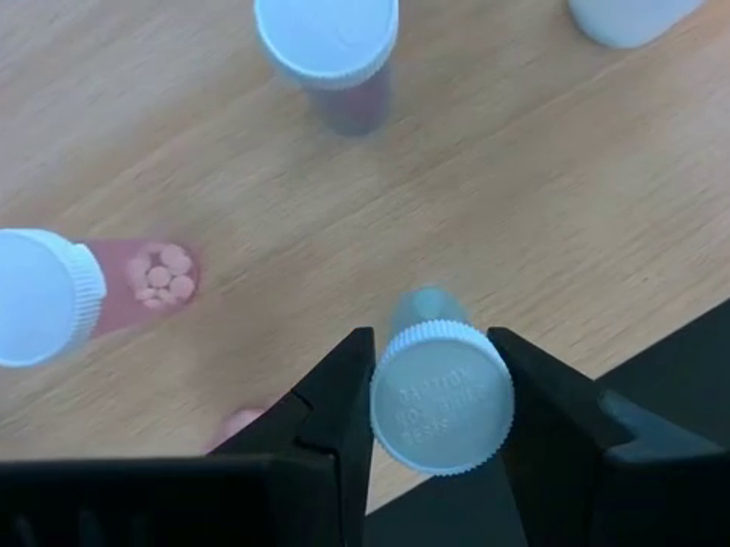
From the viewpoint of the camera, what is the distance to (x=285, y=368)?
0.158 meters

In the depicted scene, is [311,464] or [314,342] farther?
[314,342]

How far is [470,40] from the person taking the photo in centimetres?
14.7

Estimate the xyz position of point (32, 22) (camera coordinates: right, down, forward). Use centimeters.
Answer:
(-10.2, -7.7, 15.6)

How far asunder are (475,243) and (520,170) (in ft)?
0.086

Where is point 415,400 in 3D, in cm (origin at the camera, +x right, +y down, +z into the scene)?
(0.9, 2.2, 8.4)

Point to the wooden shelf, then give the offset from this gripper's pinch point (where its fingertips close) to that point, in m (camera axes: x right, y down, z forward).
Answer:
(642,169), offset (0.068, -0.050, 0.038)

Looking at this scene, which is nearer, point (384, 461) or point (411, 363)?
point (411, 363)

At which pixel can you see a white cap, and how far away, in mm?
[443,398], 84 mm

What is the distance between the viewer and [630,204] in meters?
0.147

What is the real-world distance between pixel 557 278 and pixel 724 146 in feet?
0.215

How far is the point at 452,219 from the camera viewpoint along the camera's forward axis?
0.151m

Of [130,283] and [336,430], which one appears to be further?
[130,283]

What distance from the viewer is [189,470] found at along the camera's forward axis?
0.035 meters

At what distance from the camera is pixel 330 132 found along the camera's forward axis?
0.152 m

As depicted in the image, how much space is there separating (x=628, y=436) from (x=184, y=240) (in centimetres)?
13.6

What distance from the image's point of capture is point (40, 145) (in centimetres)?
15.9

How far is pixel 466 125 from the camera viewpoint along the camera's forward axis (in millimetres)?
149
